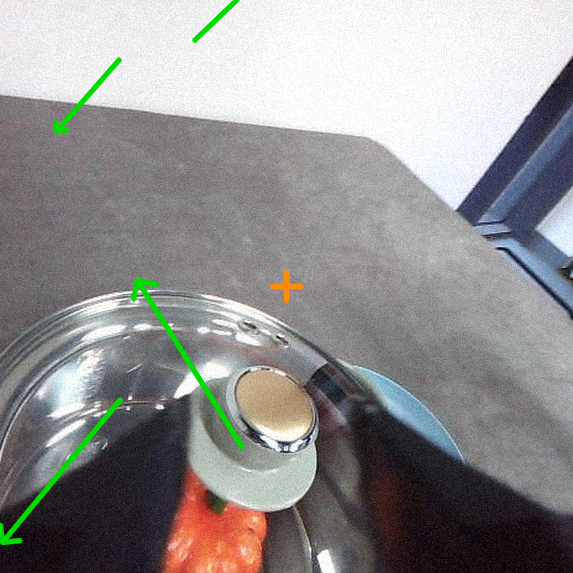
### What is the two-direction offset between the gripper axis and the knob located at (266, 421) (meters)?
0.003 left, 0.061 down

